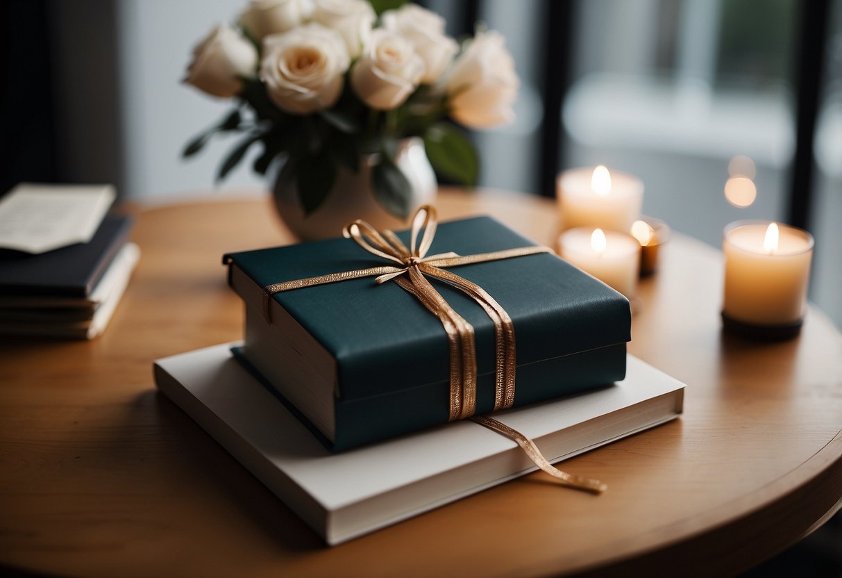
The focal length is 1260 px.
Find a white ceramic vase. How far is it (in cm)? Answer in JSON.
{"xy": [355, 196], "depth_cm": 102.5}
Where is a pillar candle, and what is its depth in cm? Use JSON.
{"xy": [599, 198], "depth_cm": 105.6}
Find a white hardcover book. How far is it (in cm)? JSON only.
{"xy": [403, 458], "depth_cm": 72.4}
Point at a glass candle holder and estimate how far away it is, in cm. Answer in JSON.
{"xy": [765, 279], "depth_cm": 91.4}
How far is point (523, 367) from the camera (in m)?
0.764
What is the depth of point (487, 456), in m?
0.727
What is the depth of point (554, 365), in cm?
77.6
